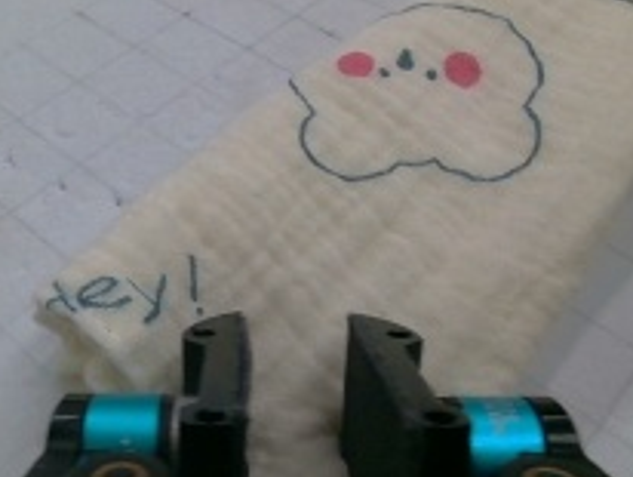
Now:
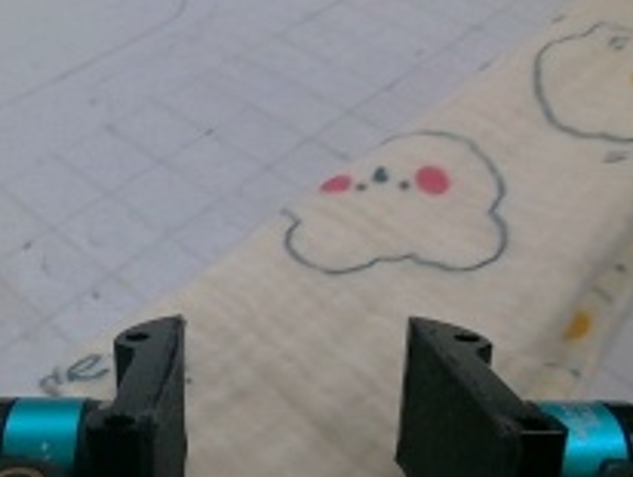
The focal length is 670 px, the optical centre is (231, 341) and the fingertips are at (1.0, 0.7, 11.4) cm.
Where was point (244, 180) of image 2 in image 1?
[222, 62]
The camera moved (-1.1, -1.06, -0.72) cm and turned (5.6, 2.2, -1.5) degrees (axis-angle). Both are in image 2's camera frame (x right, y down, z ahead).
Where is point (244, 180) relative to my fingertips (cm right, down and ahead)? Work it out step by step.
Match in image 1: (222, 62)
Lens distortion: small
Without the rotation = (222, 62) rotated by (-5.6, -2.2, 1.5) degrees = (203, 135)
Parallax in y = 135 − 180 = -45 px
Pixels from centre = 135 − 341 = -206 px
Depth = (focal length × move down − pixels from centre × move ahead) ÷ parallax = (670 × (-1.06) − (-206) × (-0.72)) ÷ (-45) = (-710.2 − 148.32) ÷ (-45) = -858.52 ÷ (-45) = 19.1 cm
Right of the camera = (x − centre x) × depth ÷ focal length = (244 − 231) × 19.1 ÷ 670 = 0.4 cm
Down from the camera = (y − centre y) × depth ÷ focal length = (180 − 341) × 19.1 ÷ 670 = -4.6 cm
From the fingertips = (right, down, depth) − fingertips = (0.4, -4.6, 19.1) − (1.0, 0.7, 11.4) = (-0.6, -5.3, 7.7) cm
Between the fingers? no
